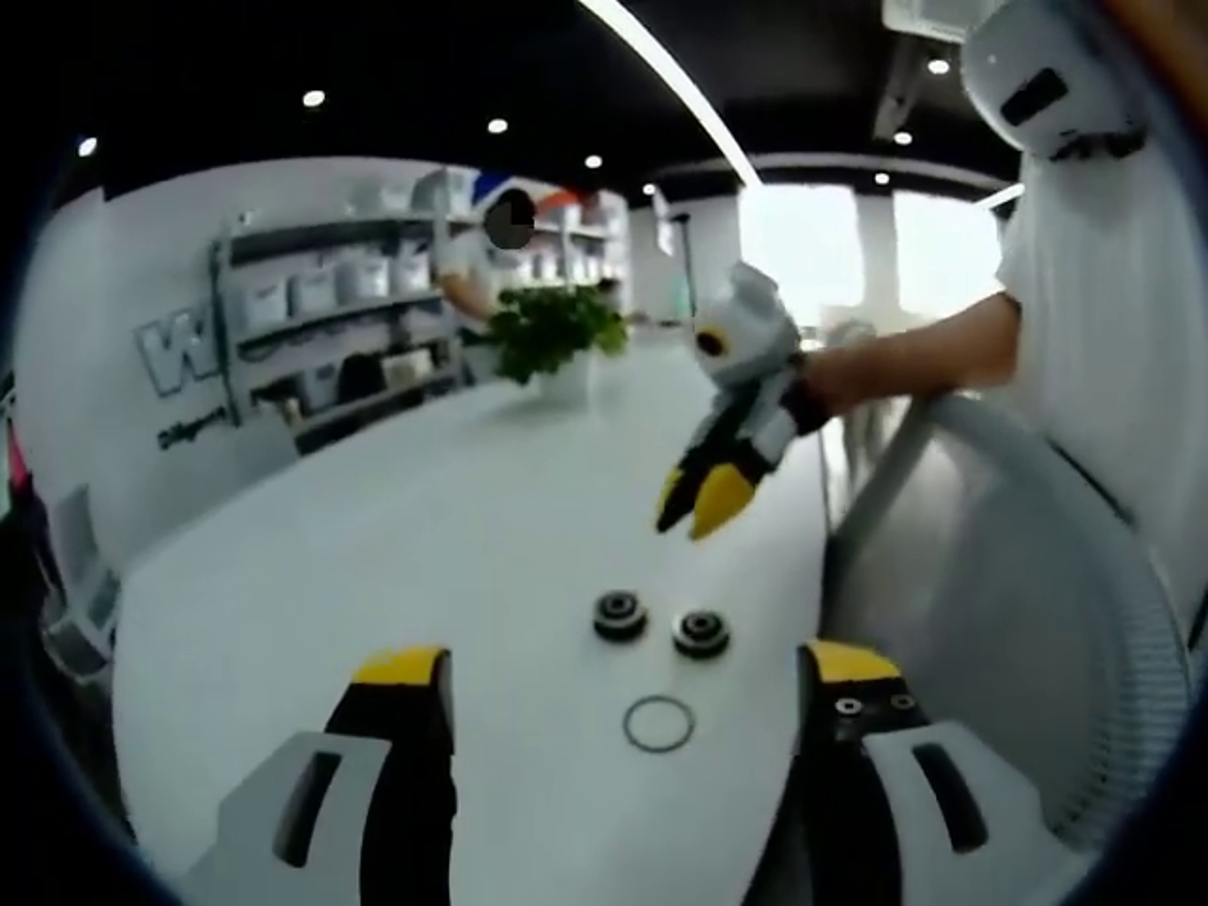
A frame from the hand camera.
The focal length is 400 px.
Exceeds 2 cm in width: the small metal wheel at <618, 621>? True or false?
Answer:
true
